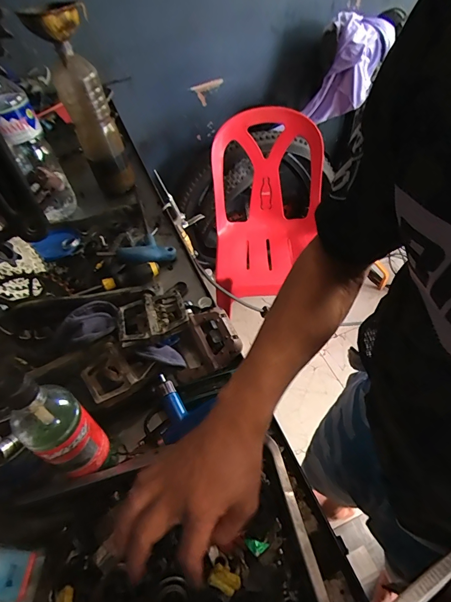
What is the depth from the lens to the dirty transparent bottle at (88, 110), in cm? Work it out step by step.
Edge pixels: (62, 42), (121, 194)
Physical size across the line of sight ≈ 35.9 cm
Apparent size = √((121 - 62)² + (194 - 42)²) = 163 px
Focal length ≈ 360 px
Depth = focal length · physical size / apparent size = 360 · 35.9 / 163 = 79.3 cm
